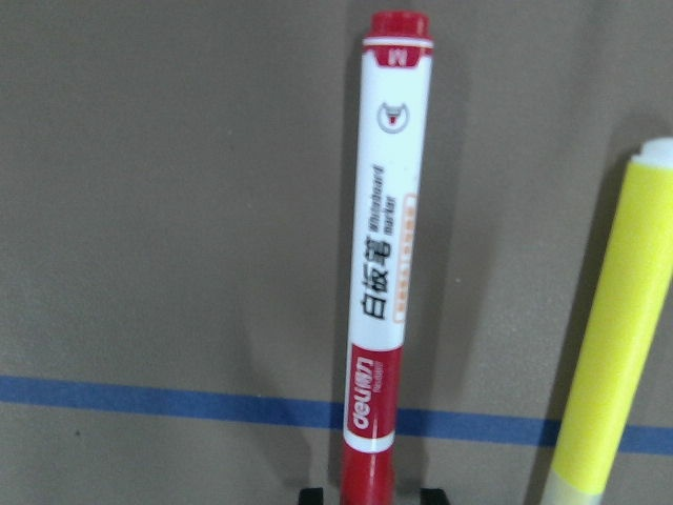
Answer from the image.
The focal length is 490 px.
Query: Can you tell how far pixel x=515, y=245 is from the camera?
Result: 0.131 m
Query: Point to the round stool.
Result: not visible
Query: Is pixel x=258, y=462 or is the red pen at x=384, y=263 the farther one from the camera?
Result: pixel x=258, y=462
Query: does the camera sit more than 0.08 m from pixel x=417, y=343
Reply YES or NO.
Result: YES
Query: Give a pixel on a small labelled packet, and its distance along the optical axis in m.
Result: not visible
